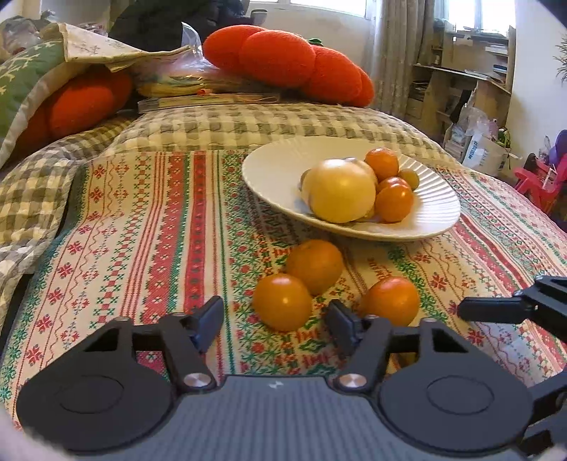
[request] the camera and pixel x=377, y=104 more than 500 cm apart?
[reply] nope
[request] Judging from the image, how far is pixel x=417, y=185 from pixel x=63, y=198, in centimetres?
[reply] That's roughly 36.9 cm.
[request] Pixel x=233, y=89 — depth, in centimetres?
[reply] I'd say 48.1 cm.
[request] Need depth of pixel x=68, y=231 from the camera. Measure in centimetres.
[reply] Estimated at 22.0 cm.
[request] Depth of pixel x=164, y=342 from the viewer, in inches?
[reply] Its depth is about 3.1 in.
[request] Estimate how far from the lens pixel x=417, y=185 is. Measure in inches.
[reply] About 9.7 in.
